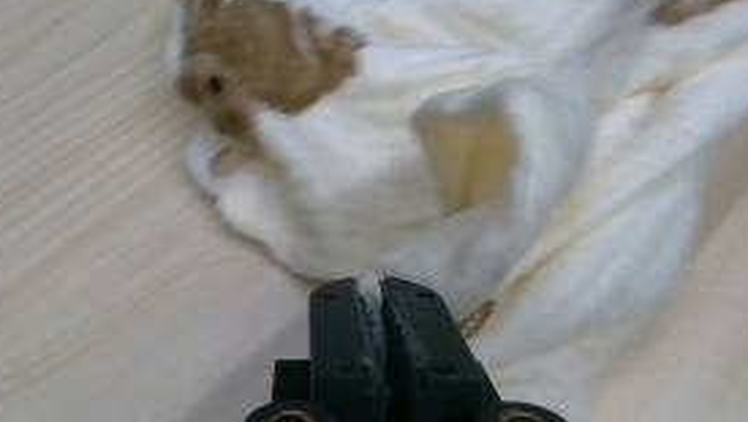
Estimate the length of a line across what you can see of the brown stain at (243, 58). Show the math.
Physical size ≈ 4.8 cm
Endpoints: (182, 25), (318, 99)
Apparent size = √((318 - 182)² + (99 - 25)²) = 155 px
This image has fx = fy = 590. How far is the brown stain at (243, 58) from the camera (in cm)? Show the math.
Depth = focal length × physical size / apparent size = 590 × 4.8 / 155 = 18.3 cm
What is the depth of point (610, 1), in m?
0.182
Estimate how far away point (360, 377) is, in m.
0.078
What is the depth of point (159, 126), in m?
0.192
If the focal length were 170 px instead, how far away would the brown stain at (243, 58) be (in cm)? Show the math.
Depth = focal length × physical size / apparent size = 170 × 4.8 / 155 = 5.3 cm
